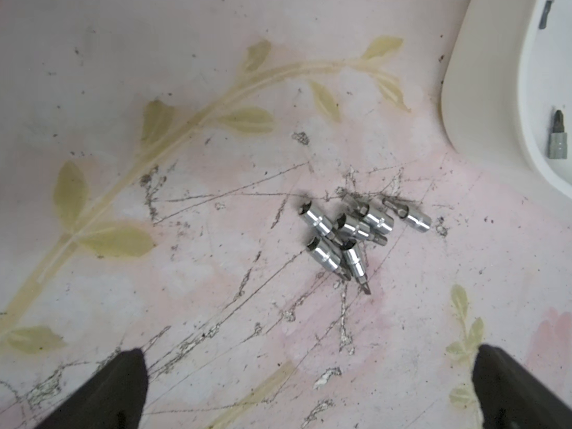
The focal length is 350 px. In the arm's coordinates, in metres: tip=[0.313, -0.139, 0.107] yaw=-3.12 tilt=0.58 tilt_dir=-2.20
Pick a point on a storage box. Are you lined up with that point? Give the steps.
Storage box: pixel (481, 94)
Going straight down, the gripper lands at: (245, 274)
Gap right in the image: about 0.113 m
Gap up in the image: about 0.086 m
Image right, in the arm's axes = (cos(yaw), sin(yaw)) = (cos(-3.12), sin(-3.12)) = (-1.000, -0.022)
Image up, in the arm's axes = (-sin(yaw), cos(yaw)) = (0.022, -1.000)
Move = gap right * image right + gap up * image up = 0.113 * (-1.000, -0.022) + 0.086 * (0.022, -1.000) = (-0.111, -0.088) m
New position = tip + move = (0.313, -0.139) + (-0.111, -0.088) = (0.202, -0.227) m
Distance to move = sqrt((-0.111)^2 + (-0.088)^2) = 0.142 m
Lined up (within 0.02 m)? 0.142 >= 0.02, so no
